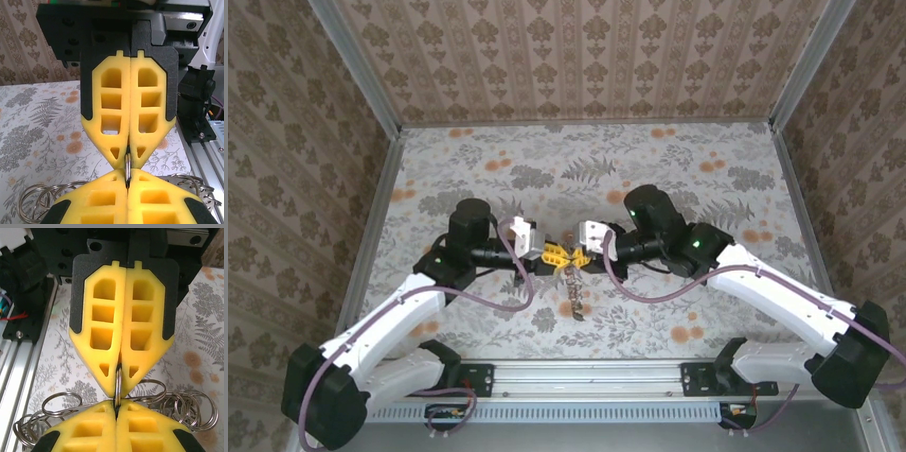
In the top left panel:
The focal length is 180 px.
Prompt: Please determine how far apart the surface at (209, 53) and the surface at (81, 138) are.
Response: 349 millimeters

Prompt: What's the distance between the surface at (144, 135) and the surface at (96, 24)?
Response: 67 millimeters

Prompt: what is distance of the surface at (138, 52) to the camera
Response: 96 millimeters

